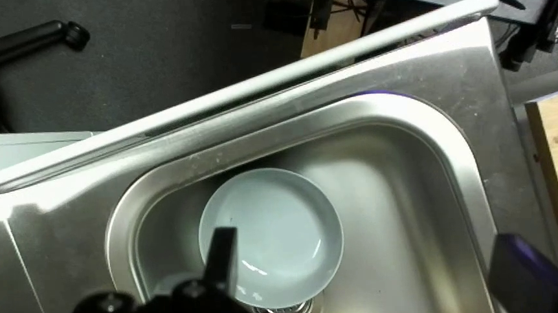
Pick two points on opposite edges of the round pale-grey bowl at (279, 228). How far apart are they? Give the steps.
Real size ≈ 18.3 cm
Opposite edges: (226, 182), (319, 293)
Apparent size = √((319 − 226)² + (293 − 182)²) = 145 px
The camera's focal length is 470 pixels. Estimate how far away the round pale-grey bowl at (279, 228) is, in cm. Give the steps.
Distance = focal length × real size / apparent size = 470 × 18.3 / 145 = 59.3 cm
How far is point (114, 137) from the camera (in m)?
0.428
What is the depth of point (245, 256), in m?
0.650
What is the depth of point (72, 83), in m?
1.352
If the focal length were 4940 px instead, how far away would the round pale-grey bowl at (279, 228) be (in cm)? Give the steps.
Distance = focal length × real size / apparent size = 4940 × 18.3 / 145 = 623.5 cm
